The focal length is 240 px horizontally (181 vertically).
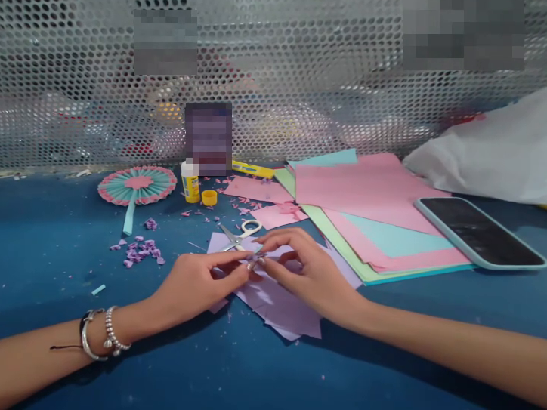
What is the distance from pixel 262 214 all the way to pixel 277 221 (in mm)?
29

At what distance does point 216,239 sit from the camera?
32.7 cm

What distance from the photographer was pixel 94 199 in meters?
0.354

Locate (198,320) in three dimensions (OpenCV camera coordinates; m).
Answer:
(-0.076, 0.162, 0.231)

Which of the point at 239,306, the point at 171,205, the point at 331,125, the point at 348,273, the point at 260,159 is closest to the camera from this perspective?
the point at 239,306

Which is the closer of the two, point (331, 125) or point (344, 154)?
point (344, 154)

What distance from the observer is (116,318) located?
174 mm

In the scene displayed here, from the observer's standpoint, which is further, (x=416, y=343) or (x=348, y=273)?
(x=348, y=273)

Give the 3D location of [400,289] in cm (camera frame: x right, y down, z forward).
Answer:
(13.7, 12.8, 31.2)

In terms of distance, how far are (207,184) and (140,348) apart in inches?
13.28

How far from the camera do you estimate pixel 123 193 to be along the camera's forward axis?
1.180 feet

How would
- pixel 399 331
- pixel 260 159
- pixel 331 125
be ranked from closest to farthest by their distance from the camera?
pixel 399 331
pixel 260 159
pixel 331 125

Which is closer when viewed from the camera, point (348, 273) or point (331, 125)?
point (348, 273)

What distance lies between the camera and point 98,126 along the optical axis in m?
0.523

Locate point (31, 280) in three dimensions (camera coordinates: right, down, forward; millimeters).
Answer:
(-293, 124, 218)

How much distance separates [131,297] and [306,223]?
279 millimetres

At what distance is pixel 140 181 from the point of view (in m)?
0.390

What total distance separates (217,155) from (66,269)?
337 mm

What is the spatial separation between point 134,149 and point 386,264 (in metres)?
0.541

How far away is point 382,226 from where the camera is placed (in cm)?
40.3

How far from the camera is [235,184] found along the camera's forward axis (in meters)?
0.446

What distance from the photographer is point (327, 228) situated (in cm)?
38.2

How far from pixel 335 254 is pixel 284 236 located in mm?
117
